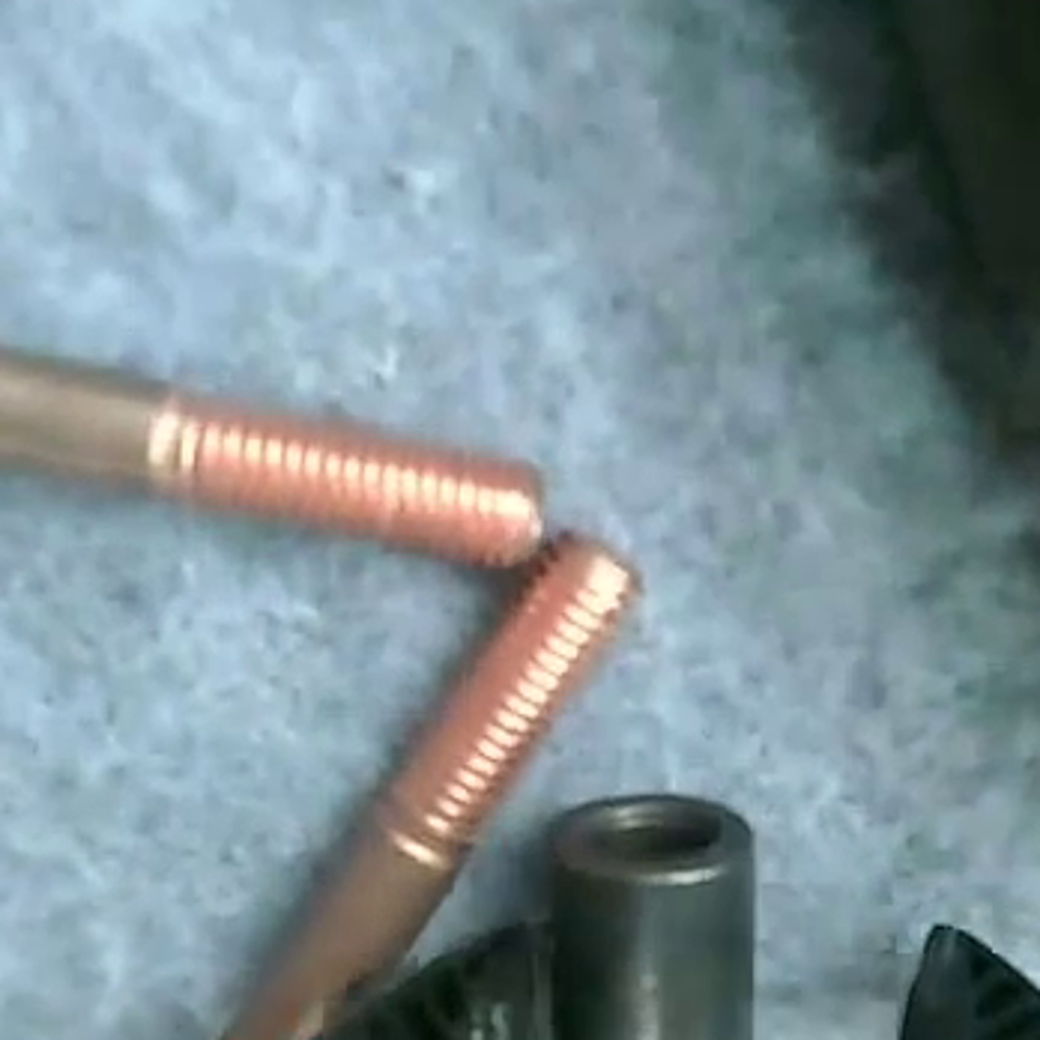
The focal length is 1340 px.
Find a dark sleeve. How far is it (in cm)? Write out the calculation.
Pixel: (647, 1017)
Opposite edges: (554, 1010), (751, 1010)
Size in the image = 751 - 554 = 197 px
Real size ≈ 1.6 cm
Depth = focal length · real size / size in the image = 1340 · 1.6 / 197 = 10.9 cm
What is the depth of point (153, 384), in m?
0.105
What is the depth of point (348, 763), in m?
0.119
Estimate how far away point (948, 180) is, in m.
0.107
